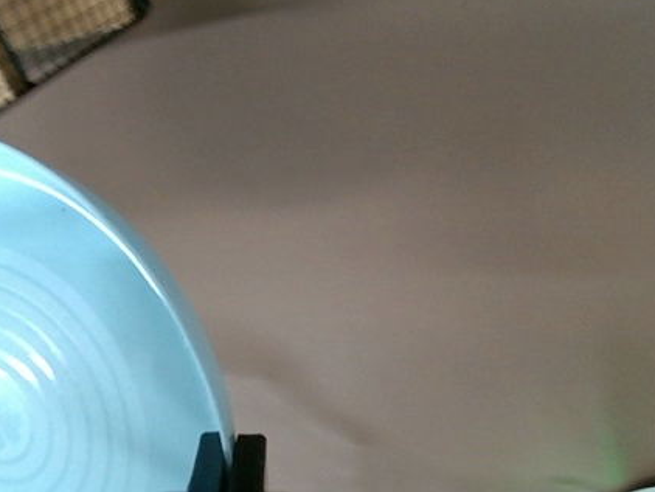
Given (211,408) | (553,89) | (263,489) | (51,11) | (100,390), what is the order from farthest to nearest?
(553,89)
(51,11)
(100,390)
(211,408)
(263,489)

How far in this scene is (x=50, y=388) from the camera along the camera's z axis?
17.7cm

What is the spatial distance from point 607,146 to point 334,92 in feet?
0.639

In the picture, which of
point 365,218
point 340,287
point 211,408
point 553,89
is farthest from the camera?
point 340,287

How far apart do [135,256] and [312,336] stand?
20.12 inches

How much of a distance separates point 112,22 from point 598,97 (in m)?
0.343

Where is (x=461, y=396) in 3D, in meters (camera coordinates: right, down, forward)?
(0.136, 0.155, 0.630)

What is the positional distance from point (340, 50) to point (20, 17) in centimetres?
21.7

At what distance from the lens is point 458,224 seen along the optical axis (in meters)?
0.501

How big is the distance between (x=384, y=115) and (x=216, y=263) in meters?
0.259

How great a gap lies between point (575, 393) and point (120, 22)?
0.511 m

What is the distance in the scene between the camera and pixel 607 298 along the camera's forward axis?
50.0cm

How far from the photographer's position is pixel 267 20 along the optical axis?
443mm

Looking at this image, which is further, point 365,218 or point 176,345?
point 365,218

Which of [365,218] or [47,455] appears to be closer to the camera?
[47,455]

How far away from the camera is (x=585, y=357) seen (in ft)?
1.789

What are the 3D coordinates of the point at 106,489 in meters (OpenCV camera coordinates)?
(-0.068, 0.075, 0.179)

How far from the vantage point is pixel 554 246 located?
1.590 ft

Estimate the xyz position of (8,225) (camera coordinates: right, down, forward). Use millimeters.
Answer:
(-93, -6, 166)

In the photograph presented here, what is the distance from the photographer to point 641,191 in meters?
0.436

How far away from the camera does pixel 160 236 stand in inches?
24.82

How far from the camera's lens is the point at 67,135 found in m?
0.582
